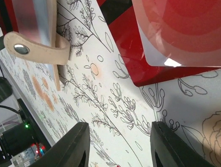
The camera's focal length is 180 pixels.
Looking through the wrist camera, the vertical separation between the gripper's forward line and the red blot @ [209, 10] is 0.063 m up.
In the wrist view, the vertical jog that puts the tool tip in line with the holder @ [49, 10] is 0.052 m up.
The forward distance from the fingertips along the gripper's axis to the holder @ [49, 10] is 0.061 m.
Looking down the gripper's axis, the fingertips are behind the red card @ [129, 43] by 0.014 m.
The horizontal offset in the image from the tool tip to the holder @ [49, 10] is 0.053 m to the left.
